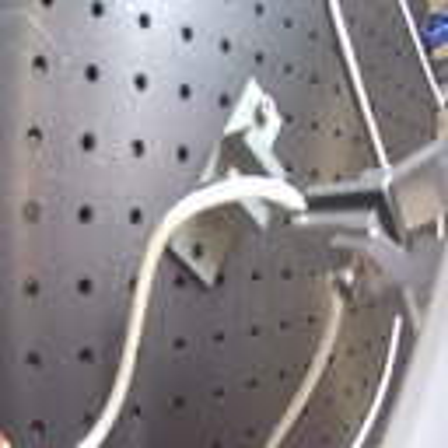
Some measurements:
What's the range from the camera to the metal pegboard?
16.2 cm
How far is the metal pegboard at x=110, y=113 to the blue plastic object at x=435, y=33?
35.8 cm
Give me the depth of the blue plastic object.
34.2 cm
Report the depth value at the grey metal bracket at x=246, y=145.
17.4 cm
